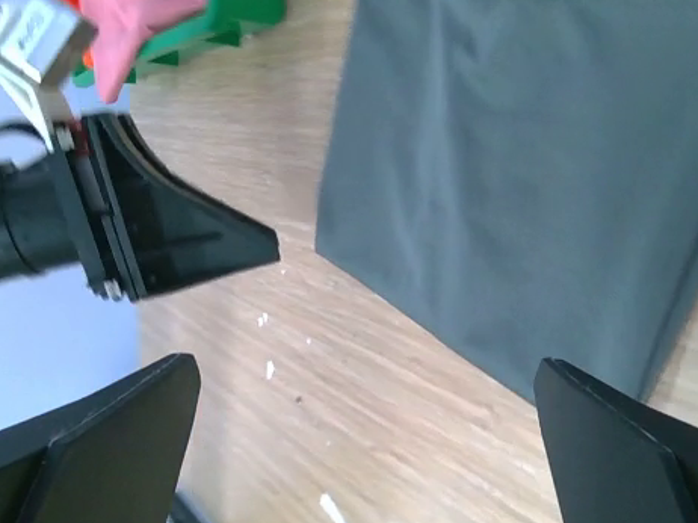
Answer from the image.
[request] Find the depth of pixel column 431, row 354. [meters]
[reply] 0.339 metres.
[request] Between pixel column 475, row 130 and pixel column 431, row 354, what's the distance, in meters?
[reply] 0.127 metres.
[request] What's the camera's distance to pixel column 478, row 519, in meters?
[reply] 0.318 metres.
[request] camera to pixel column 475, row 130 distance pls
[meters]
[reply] 0.297 metres.
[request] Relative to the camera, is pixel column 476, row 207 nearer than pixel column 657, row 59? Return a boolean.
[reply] False
